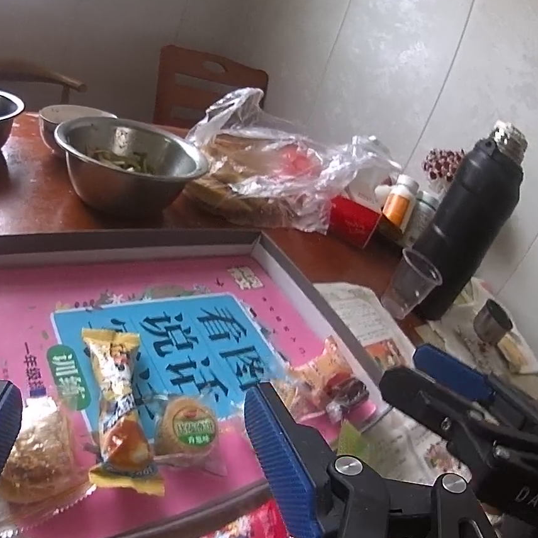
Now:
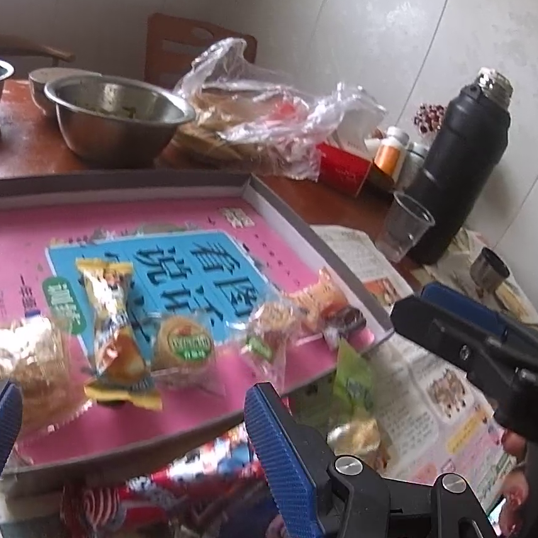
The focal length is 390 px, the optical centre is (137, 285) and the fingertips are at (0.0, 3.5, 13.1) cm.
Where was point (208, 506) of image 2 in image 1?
out of view
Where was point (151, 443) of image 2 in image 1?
[153, 531]
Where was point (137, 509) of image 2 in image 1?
out of view
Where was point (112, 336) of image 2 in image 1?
[117, 422]
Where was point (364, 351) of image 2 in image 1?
[364, 427]
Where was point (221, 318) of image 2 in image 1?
[225, 393]
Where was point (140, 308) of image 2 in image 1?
[145, 381]
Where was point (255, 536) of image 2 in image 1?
out of view
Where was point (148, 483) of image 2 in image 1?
out of view
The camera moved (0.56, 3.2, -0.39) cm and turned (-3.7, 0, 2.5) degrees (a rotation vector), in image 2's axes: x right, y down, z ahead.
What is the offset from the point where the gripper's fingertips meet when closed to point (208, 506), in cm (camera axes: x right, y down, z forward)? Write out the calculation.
Match in image 1: out of view, so can't triangulate
Depth by eye ≈ 16.0 cm
Right of the camera ≈ 3.4 cm
Down from the camera ≈ 10.4 cm
From the fingertips = (right, down, depth) - fingertips = (3.4, 10.4, 16.0) - (0.0, 3.5, 13.1) = (3.4, 6.9, 2.9) cm
Between the fingers? no
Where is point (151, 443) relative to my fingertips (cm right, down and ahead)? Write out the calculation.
Match in image 1: (153, 531)
Lens distortion: too large to triangulate
Depth by eye ≈ 16.2 cm
Right of the camera ≈ 0.7 cm
Down from the camera ≈ 7.0 cm
From the fingertips = (right, down, depth) - fingertips = (0.7, 7.0, 16.2) - (0.0, 3.5, 13.1) = (0.7, 3.5, 3.1) cm
Between the fingers? no
